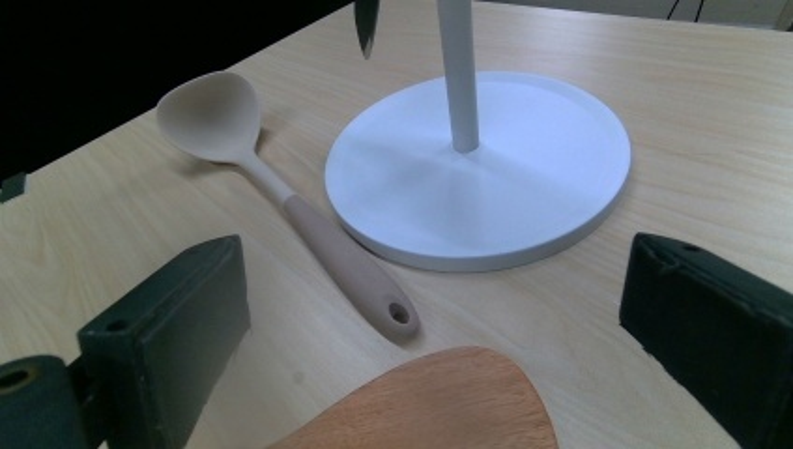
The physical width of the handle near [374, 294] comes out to 2.5 cm.
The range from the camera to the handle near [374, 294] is 21.2 cm.
